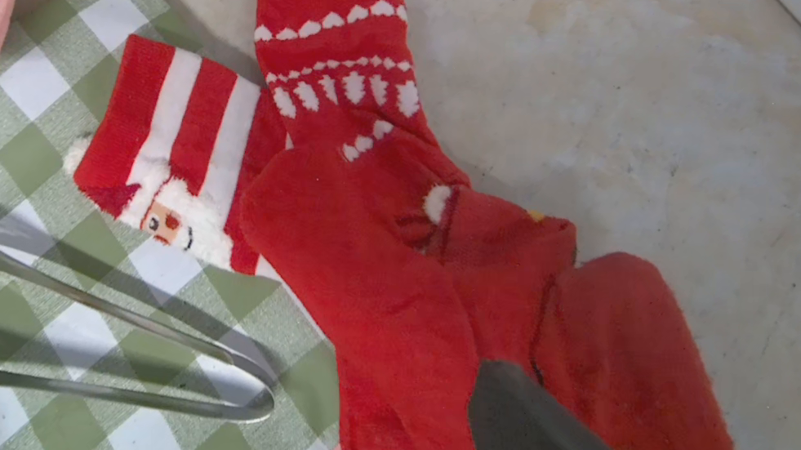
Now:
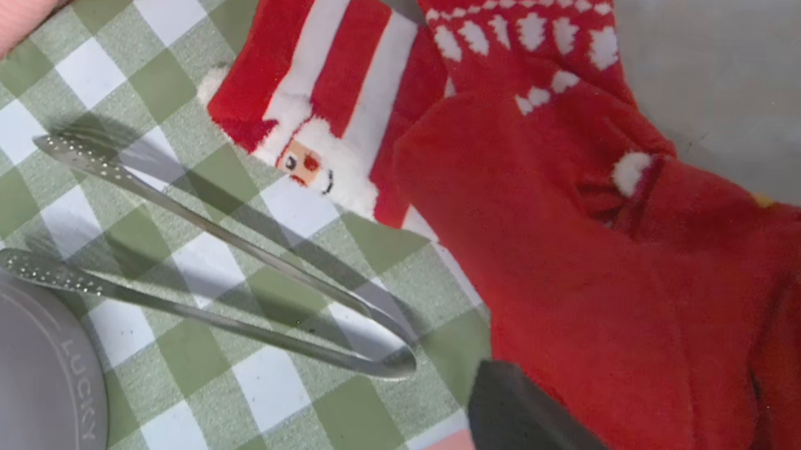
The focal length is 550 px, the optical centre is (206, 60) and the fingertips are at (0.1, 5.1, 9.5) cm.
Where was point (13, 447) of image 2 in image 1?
out of view
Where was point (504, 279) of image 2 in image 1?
[341, 311]
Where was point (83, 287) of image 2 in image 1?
out of view
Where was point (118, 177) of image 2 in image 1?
out of view
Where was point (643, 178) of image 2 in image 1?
[447, 207]
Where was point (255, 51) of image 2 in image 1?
[116, 119]
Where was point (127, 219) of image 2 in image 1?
out of view
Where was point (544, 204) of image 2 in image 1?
[370, 239]
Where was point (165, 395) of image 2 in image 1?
out of view
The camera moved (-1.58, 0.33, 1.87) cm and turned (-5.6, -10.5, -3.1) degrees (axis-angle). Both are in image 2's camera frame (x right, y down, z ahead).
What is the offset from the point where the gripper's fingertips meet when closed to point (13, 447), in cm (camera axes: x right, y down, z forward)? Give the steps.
In image 1: out of view, so can't triangulate
Depth ≈ 19.8 cm
Right of the camera ≈ -7.0 cm
Down from the camera ≈ 13.0 cm
Offset = (right, down, depth) - fingertips = (-7.0, 13.0, 19.8) - (0.1, 5.1, 9.5) = (-7.1, 7.9, 10.3) cm
Between the fingers? no
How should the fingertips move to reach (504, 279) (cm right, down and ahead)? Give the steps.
In image 1: (341, 311)
Lens distortion: small
With the camera's turn undone = (341, 311) rotated by (5.6, 10.5, 3.1) degrees = (433, 271)
Disparity in x = 433 - 504 = -71 px
Pixels from centre = 433 - 206 = 227 px
Depth = (focal length · move right - pixels from centre · move ahead) / disparity = (550 · (-1.58) - 227 · 1.87) / (-71) = (-869 - 424.49) / (-71) = -1293.49 / (-71) = 18.2 cm
Right of the camera ≈ 9.9 cm
Down from the camera ≈ 6.7 cm
Offset = (right, down, depth) - fingertips = (9.9, 6.7, 18.2) - (0.1, 5.1, 9.5) = (9.8, 1.6, 8.7) cm
Between the fingers? no
